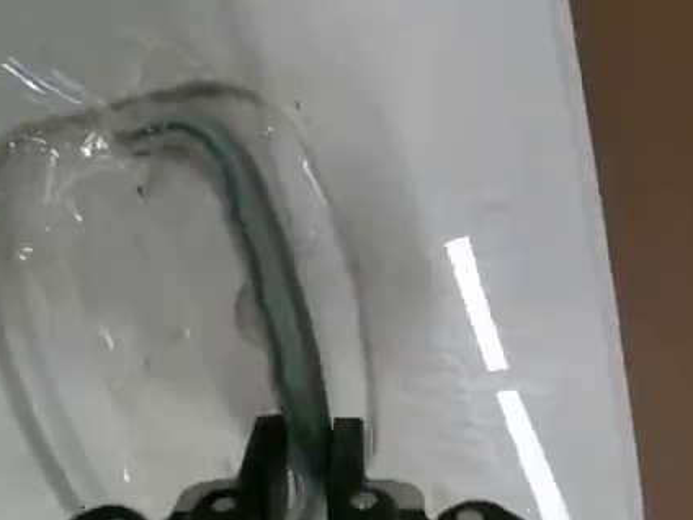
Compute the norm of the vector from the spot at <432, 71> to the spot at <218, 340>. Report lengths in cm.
approximately 9.0 cm
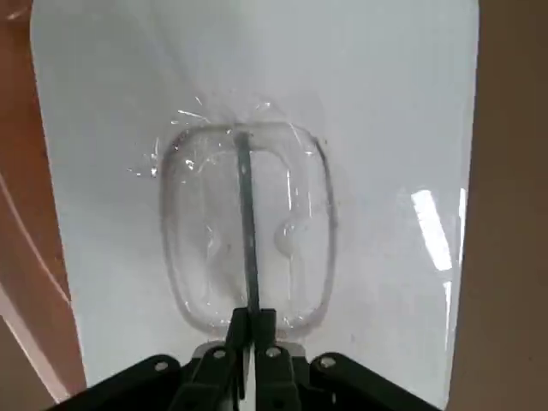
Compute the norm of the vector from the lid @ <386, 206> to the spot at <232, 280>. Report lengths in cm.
approximately 9.0 cm
